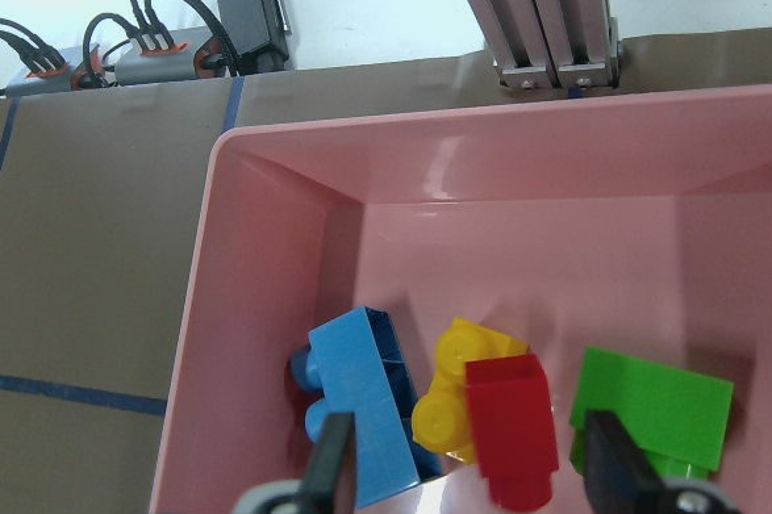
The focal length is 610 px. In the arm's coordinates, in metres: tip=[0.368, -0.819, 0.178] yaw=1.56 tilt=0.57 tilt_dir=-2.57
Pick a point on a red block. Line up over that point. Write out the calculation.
Red block: pixel (509, 409)
Where the gripper would land: (528, 442)
Gap right in the image ≈ -0.005 m
Gap up in the image ≈ 0.012 m
Image right, in the arm's axes = (cos(yaw), sin(yaw)) = (cos(1.56), sin(1.56)) = (0.011, 1.000)
Image up, in the arm's axes = (-sin(yaw), cos(yaw)) = (-1.000, 0.011)
Move = gap right × image right + gap up × image up = -0.005 × (0.011, 1.000) + 0.012 × (-1.000, 0.011) = (-0.012, -0.005) m
Goal = tip + move = (0.368, -0.819) + (-0.012, -0.005) = (0.356, -0.824) m
Length of the move = √((-0.012)² + (-0.005)²) = 0.013 m
Lined up before moving (within 0.02 m)? 0.013 < 0.02, so yes
